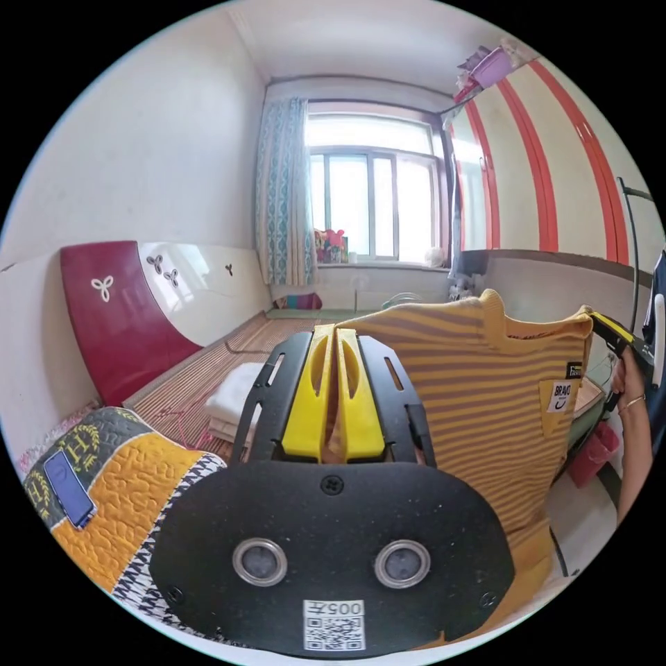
How far into the scene is the spot at pixel <217, 220>, counting from the camera? Measure in m.
1.34 m
what is distance of the spot at pixel <195, 385> to the camera
Measure in m.
0.84 m
What is the depth value of the spot at pixel <292, 237>? Measure in m.
2.07 m
Which one's nearer, the spot at pixel <284, 262> or the spot at pixel <238, 478>?
The spot at pixel <238, 478>
What's the depth of the spot at pixel <406, 173> in this frame? Measure in m.
2.13 m
Tell me the distance between the camera and the spot at pixel <427, 173>. Measure in m.
2.11 m
The spot at pixel <195, 385> is how far from the spot at pixel <427, 173>? Measure in m.
3.61 m
